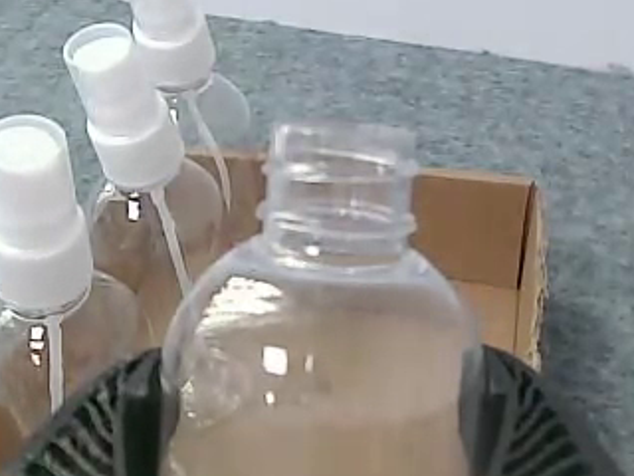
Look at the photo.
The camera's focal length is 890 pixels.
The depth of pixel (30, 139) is 19 cm.
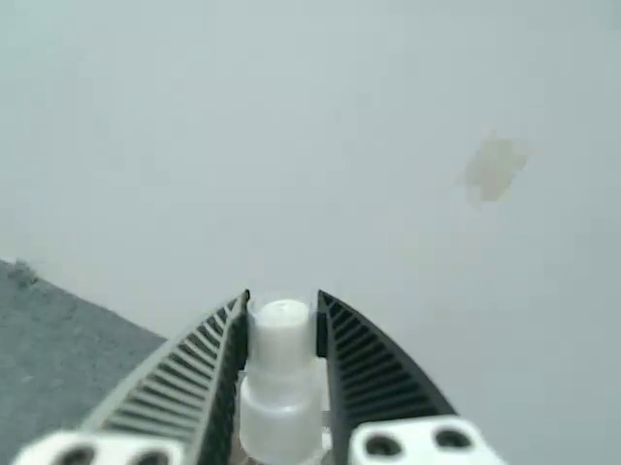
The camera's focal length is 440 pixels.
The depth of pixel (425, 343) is 58 cm.
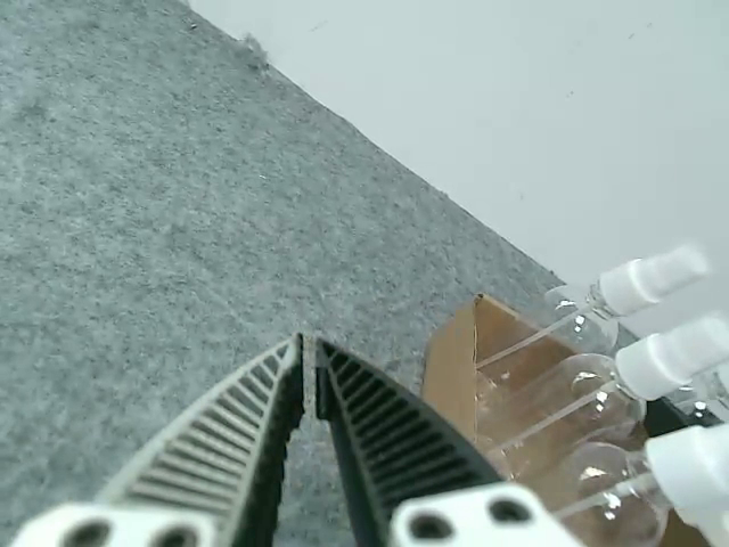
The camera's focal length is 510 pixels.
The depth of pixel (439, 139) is 52 cm.
